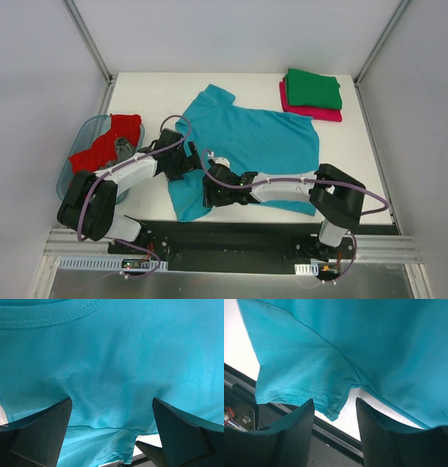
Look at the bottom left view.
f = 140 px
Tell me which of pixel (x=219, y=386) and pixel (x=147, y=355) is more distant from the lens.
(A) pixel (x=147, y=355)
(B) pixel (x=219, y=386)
B
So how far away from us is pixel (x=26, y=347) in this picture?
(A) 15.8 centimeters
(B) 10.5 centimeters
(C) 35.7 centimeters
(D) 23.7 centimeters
B
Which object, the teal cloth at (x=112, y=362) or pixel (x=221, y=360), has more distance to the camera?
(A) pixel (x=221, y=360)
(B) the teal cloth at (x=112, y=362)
A
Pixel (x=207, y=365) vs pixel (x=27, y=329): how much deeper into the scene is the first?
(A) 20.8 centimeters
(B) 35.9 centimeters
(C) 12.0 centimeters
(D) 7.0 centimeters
C
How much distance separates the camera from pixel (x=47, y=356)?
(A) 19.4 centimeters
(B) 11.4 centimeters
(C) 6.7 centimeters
B
